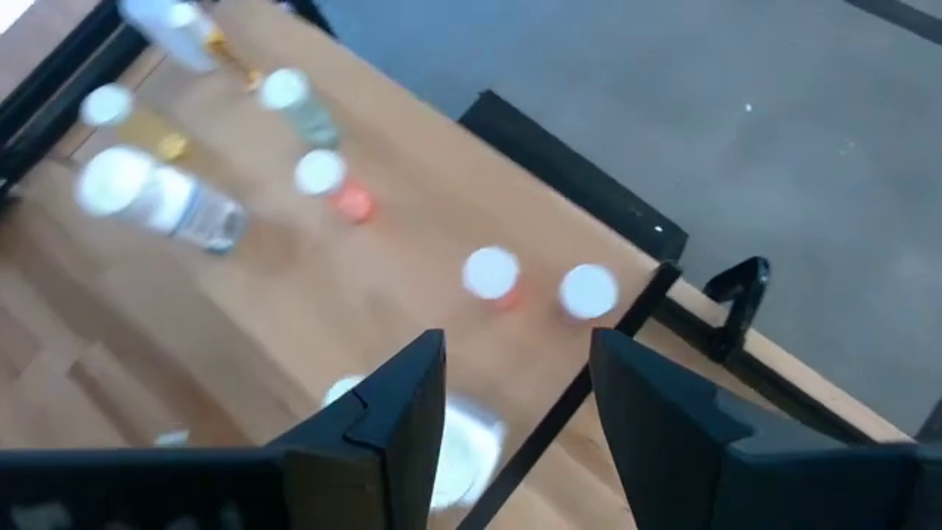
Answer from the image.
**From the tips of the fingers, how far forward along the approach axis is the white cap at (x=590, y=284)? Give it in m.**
0.12 metres

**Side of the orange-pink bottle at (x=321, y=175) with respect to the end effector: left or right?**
left

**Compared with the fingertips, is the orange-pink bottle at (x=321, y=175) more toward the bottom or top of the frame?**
top

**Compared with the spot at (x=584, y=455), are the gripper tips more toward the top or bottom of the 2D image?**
top

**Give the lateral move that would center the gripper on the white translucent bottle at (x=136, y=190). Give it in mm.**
left by 197 millimetres

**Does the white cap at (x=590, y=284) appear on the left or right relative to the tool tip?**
right

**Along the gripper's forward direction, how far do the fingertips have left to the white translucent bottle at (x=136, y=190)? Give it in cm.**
16 centimetres

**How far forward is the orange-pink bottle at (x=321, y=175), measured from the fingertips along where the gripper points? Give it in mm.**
174 millimetres

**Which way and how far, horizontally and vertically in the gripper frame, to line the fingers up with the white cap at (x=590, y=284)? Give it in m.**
right by 0.04 metres, down by 0.04 metres

